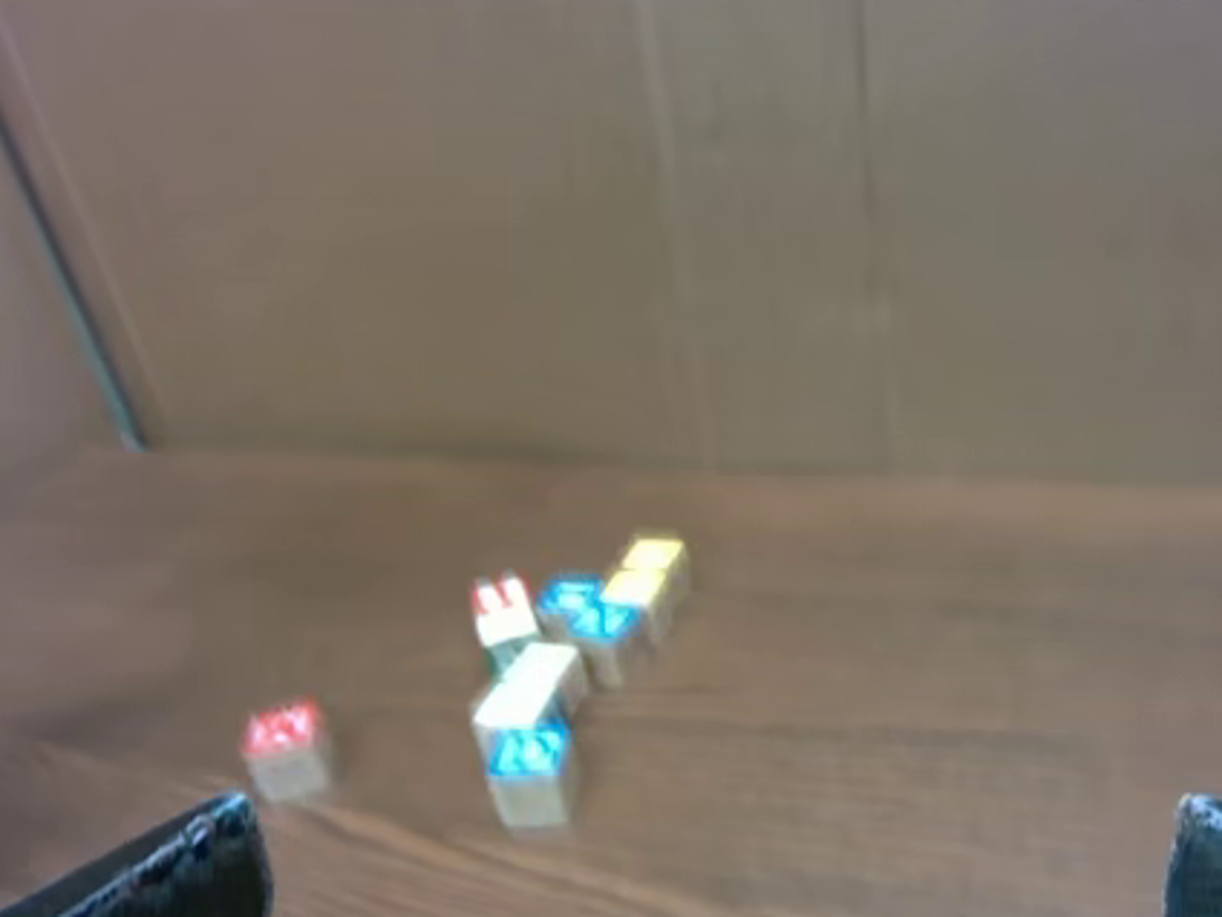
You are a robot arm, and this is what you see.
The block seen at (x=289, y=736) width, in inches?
1.4 inches
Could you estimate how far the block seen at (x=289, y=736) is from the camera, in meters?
0.430 meters
